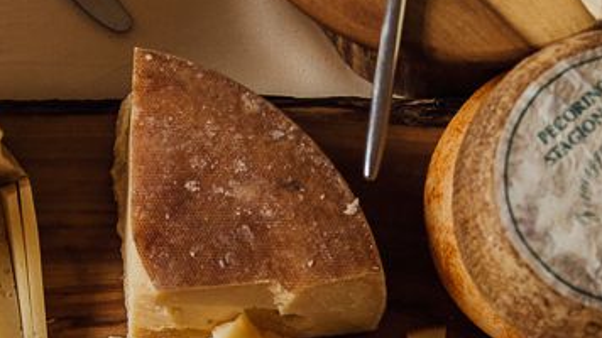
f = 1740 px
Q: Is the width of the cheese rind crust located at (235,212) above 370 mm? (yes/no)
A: No
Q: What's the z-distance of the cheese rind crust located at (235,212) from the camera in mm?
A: 829 mm
